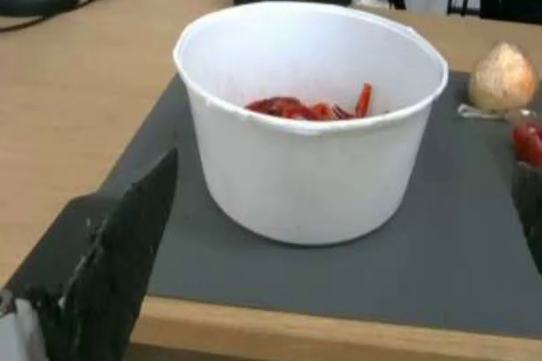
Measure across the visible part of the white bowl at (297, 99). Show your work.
Actual size ≈ 22.2 cm
Edge pixels: (248, 229), (333, 6)
Size in pixels = √((333 − 248)² + (229 − 6)²) = 239 px
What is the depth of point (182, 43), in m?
0.362
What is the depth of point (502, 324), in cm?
30.1
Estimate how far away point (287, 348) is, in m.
0.296
